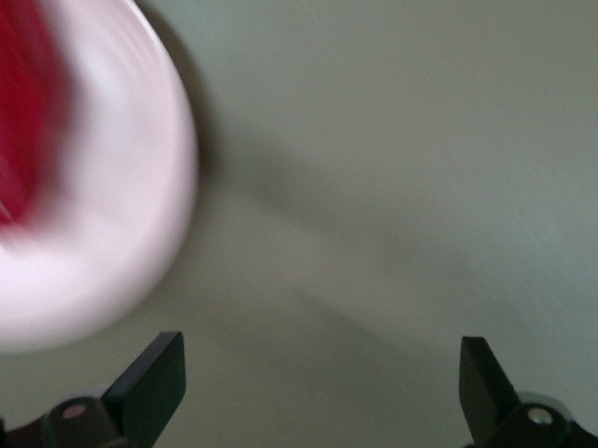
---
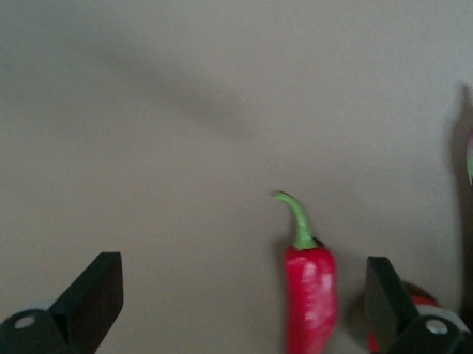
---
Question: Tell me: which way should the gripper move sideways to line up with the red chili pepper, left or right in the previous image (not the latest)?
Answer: left

